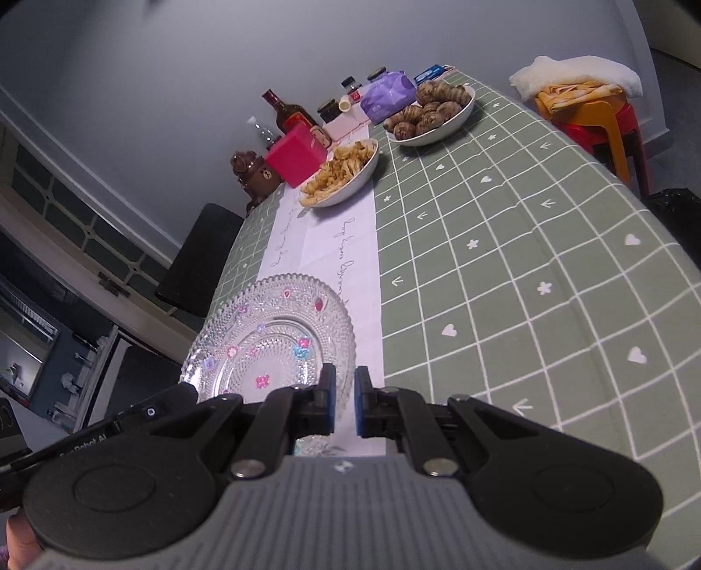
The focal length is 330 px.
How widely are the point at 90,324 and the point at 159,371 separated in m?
1.752

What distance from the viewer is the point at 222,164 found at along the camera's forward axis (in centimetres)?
106.7

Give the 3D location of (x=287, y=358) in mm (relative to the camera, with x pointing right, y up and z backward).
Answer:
(-33, -36, -185)

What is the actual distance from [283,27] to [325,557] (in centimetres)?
110.1

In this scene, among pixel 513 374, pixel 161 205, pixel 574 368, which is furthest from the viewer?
pixel 161 205

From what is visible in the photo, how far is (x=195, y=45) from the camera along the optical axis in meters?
0.736

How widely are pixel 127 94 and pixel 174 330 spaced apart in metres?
1.632

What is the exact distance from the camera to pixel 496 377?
24.4 cm

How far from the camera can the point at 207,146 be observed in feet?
3.326

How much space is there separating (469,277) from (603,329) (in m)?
0.153

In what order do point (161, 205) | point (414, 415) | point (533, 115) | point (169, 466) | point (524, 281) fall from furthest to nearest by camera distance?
point (161, 205) > point (533, 115) > point (524, 281) > point (414, 415) > point (169, 466)

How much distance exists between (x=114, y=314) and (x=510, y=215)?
7.196 ft

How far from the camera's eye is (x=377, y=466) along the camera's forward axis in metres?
0.057

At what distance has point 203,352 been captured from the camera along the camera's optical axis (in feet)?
0.694

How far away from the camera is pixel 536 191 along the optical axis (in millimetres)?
318

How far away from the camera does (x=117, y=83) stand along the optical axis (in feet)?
2.555

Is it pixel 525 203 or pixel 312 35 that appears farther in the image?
pixel 312 35

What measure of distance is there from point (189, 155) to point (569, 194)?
1.181 meters

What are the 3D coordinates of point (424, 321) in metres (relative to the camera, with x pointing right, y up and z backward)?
(0.081, -0.027, -0.331)

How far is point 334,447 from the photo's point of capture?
308mm

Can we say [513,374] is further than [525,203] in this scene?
No

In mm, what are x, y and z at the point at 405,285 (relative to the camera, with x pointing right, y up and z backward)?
(70, 12, -381)
